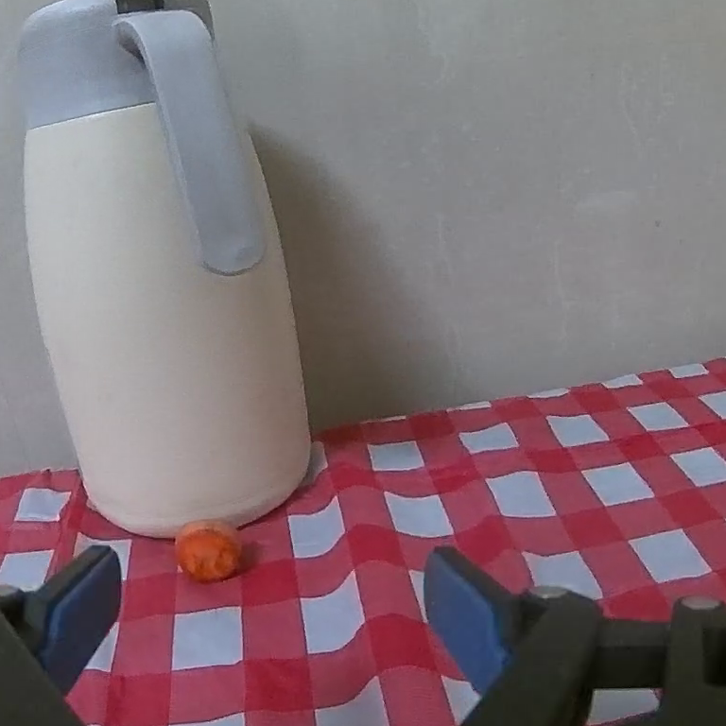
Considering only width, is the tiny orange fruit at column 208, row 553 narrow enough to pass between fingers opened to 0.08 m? yes
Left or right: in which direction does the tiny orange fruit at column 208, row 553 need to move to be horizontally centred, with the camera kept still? right
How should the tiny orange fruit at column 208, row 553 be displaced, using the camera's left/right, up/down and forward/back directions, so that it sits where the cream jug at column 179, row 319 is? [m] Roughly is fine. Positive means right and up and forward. [-0.01, +0.10, +0.00]
